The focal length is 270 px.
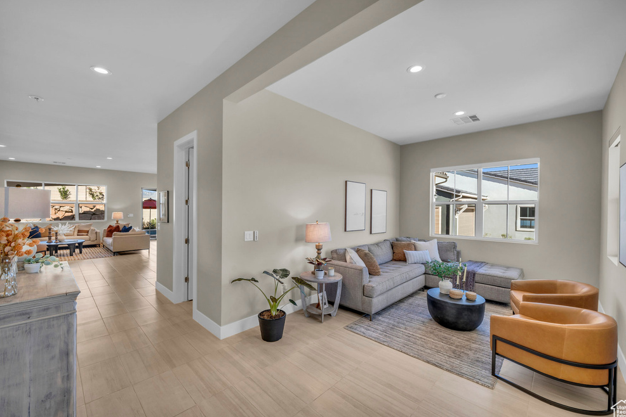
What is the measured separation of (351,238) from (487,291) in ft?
7.23

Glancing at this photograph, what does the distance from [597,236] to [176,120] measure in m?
6.24

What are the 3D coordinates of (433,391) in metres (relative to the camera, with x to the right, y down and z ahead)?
(0.95, 1.43, 2.10)

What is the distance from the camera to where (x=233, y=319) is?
300 cm

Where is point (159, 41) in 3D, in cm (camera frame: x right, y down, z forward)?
(-129, -141, 229)

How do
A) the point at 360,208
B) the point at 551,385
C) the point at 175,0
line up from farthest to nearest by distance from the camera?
the point at 360,208, the point at 551,385, the point at 175,0

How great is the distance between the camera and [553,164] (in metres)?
4.21

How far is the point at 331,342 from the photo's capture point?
2845 millimetres

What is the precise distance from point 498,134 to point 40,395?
626 centimetres

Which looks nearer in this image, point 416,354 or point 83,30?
point 83,30

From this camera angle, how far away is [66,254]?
26.0 ft

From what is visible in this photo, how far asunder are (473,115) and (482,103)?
46cm

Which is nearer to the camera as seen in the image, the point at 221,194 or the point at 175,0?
the point at 175,0

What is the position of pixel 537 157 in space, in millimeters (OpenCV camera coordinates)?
(3625, -824, 4357)

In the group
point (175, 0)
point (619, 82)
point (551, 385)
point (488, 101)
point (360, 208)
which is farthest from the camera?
point (360, 208)

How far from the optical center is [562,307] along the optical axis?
7.74 ft

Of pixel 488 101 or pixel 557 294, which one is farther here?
pixel 488 101

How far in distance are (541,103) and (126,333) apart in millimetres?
5947

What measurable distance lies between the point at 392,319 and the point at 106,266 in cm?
657

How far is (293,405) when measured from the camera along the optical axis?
76.6 inches

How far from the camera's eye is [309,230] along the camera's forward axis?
139 inches

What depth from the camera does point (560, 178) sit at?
4.15m

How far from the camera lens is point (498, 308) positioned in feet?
12.7
